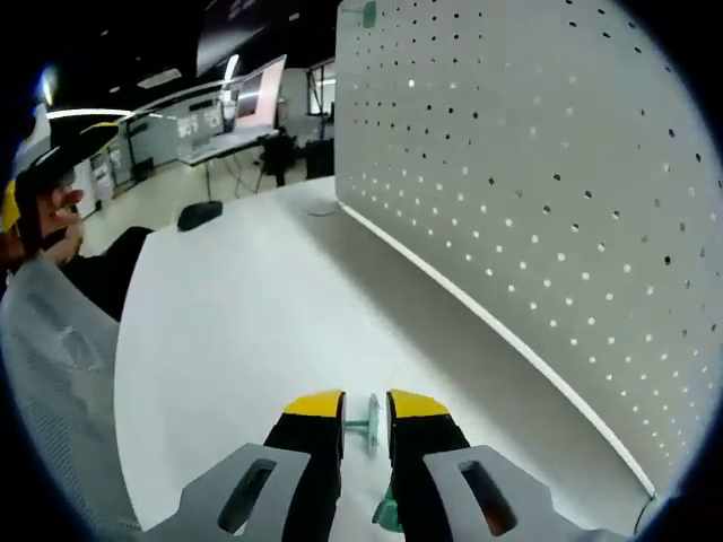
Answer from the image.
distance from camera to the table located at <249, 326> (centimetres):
20
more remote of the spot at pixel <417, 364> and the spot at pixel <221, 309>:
spot at pixel <221, 309>
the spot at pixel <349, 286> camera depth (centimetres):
25
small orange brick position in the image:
Not in view.
